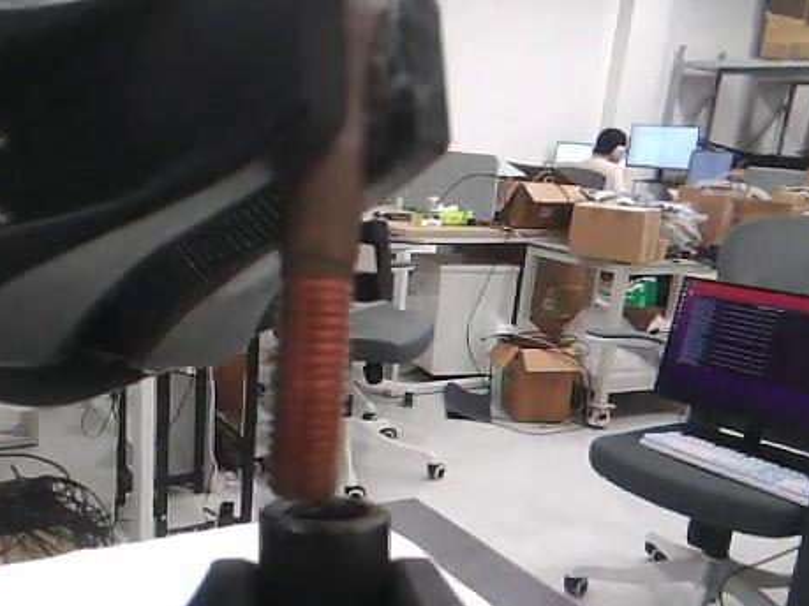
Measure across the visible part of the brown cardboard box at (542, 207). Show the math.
True span: about 18.9 cm
Edges: (541, 227), (544, 183)
Span in pixels = sqrt((544 - 541)^2 + (227 - 183)^2) = 44 px
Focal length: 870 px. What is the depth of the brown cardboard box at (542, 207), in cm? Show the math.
Distance = focal length * true span / span in pixels = 870 * 18.9 / 44 = 373.7 cm
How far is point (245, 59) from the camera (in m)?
0.100
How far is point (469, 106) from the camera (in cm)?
508.1
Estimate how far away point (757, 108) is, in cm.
527.7
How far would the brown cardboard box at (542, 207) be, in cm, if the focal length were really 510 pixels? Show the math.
Distance = focal length * true span / span in pixels = 510 * 18.9 / 44 = 219.1 cm
